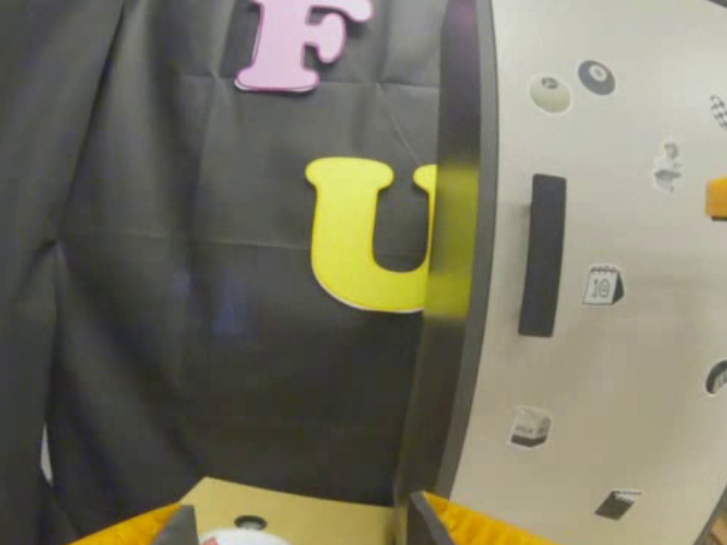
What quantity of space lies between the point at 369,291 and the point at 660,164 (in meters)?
0.516

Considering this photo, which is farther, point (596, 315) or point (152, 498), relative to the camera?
point (152, 498)

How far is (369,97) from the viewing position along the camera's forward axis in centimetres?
82.6

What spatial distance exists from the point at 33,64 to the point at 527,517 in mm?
1295

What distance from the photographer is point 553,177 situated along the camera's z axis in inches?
15.47

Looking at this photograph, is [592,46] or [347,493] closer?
[592,46]

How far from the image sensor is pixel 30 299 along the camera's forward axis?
78.2 cm

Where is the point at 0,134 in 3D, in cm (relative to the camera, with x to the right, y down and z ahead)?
(-74.1, -33.3, 73.6)

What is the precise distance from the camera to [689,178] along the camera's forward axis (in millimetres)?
394

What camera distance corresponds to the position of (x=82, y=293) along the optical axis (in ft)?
2.636

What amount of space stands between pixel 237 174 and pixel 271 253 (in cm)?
17.6

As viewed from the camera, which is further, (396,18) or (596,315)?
(396,18)

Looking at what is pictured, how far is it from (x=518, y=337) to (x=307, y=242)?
47.8cm

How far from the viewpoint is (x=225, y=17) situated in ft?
2.756

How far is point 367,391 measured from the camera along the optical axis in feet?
2.621

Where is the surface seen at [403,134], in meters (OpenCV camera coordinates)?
(0.077, -0.280, 0.820)

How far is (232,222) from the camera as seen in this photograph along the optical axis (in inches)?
31.67

